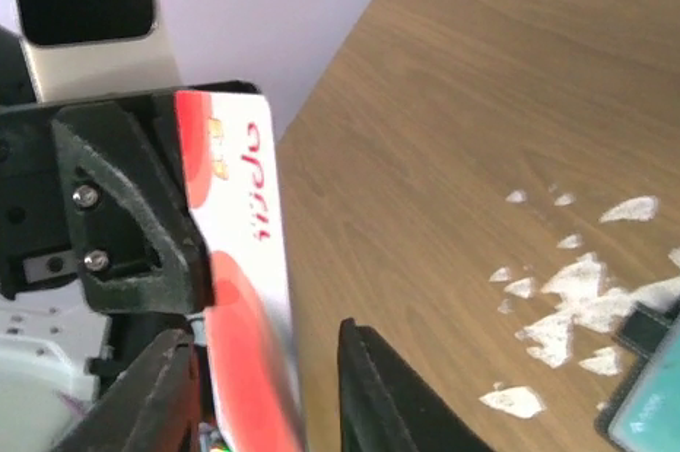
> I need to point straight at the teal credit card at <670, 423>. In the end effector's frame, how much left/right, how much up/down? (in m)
right 0.17 metres, down 0.13 metres
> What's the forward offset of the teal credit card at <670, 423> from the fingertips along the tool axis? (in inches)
4 inches
